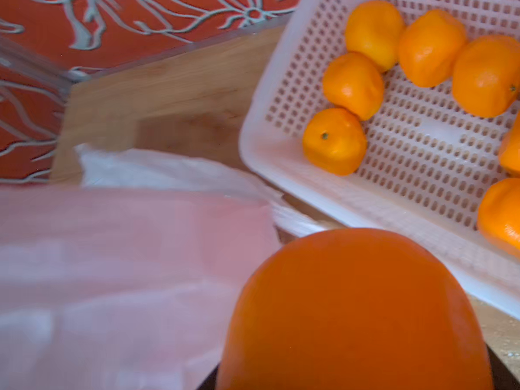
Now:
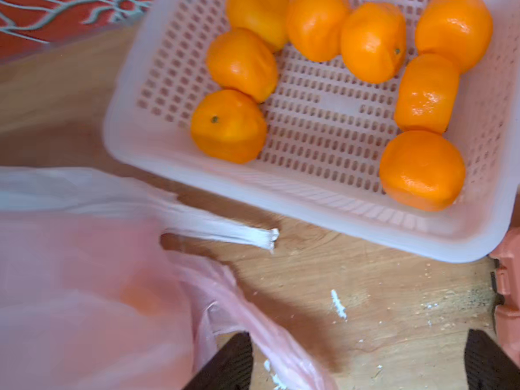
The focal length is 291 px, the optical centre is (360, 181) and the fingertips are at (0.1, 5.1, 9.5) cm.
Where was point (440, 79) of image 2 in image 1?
out of view
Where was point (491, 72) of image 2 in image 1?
out of view
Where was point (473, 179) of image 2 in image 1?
out of view
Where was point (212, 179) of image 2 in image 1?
[313, 193]
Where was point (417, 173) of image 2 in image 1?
out of view
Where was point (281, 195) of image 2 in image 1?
[371, 219]
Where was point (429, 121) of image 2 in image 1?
out of view
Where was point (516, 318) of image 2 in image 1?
out of view
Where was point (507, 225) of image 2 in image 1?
out of view
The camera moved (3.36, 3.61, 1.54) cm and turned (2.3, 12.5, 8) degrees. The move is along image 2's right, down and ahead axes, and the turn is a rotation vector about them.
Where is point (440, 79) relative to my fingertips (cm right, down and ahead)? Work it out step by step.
In image 1: out of view, so can't triangulate
Depth ≈ 26.1 cm
Right of the camera ≈ 7.2 cm
Down from the camera ≈ -8.6 cm
Offset = (right, down, depth) - fingertips = (7.2, -8.6, 26.1) - (0.1, 5.1, 9.5) = (7.1, -13.7, 16.6) cm
Would closing now pinch that exact spot? no
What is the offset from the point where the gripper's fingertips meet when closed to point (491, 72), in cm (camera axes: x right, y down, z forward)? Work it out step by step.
In image 1: out of view, so can't triangulate
Depth ≈ 27.2 cm
Right of the camera ≈ 12.3 cm
Down from the camera ≈ -9.5 cm
Offset = (right, down, depth) - fingertips = (12.3, -9.5, 27.2) - (0.1, 5.1, 9.5) = (12.2, -14.6, 17.7) cm
Would closing now pinch that exact spot? no
